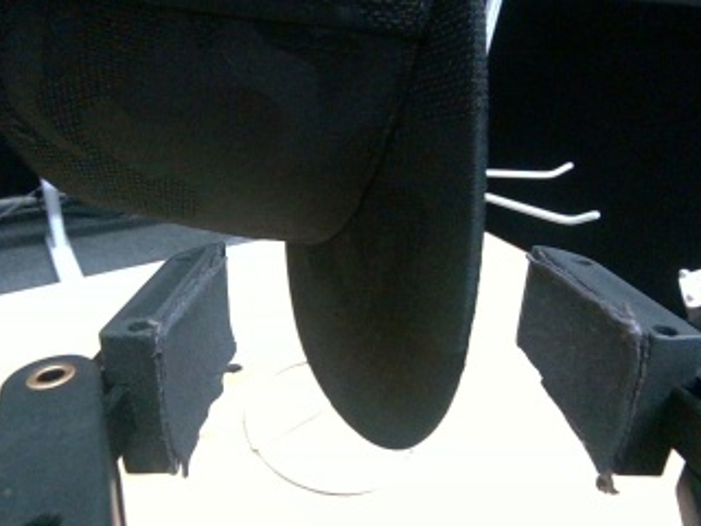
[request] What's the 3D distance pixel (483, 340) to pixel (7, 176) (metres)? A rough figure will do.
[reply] 2.06 metres
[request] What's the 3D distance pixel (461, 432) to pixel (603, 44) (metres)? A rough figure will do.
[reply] 0.80 metres
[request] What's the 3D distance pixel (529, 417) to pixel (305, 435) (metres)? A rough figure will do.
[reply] 0.19 metres
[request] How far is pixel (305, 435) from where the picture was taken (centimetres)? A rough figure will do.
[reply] 35 centimetres
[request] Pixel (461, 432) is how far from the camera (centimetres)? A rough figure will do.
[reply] 38 centimetres
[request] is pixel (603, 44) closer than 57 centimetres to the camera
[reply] no
